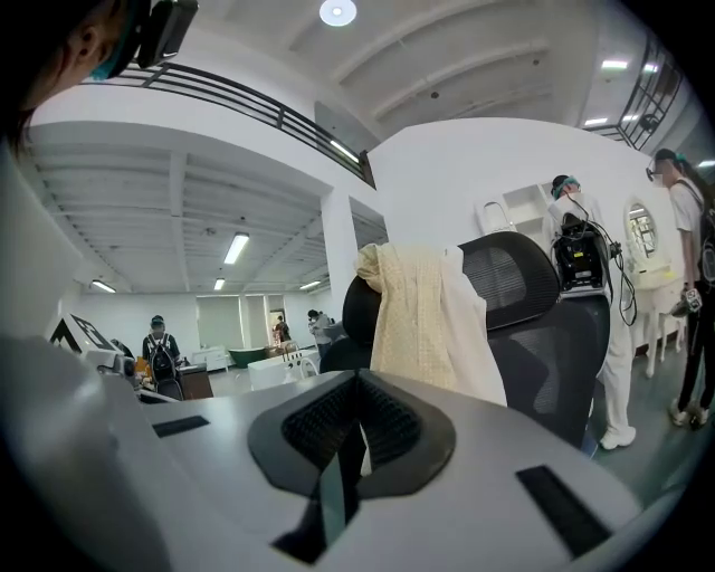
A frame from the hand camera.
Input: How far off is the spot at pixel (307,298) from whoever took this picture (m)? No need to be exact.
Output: 5.9 meters.
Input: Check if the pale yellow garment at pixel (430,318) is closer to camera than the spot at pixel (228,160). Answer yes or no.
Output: Yes.
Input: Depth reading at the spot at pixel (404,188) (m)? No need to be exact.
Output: 2.1 meters.
